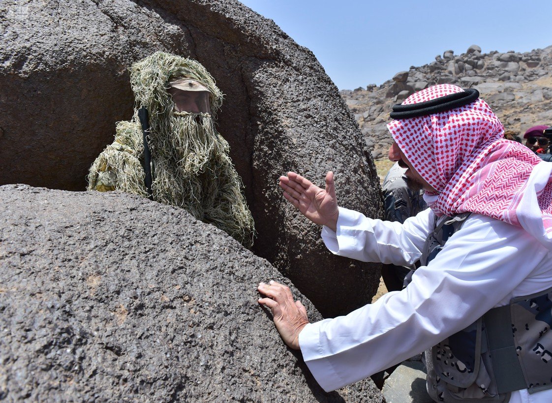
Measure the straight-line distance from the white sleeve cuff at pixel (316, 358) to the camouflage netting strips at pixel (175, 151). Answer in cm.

83.3 centimetres

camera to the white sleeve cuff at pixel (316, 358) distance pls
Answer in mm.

1541 millimetres

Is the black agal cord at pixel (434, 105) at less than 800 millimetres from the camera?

no

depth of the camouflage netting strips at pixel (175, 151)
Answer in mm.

1903 millimetres

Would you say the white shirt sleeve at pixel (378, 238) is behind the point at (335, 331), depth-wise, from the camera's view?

yes

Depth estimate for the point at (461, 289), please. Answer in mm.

1441 millimetres

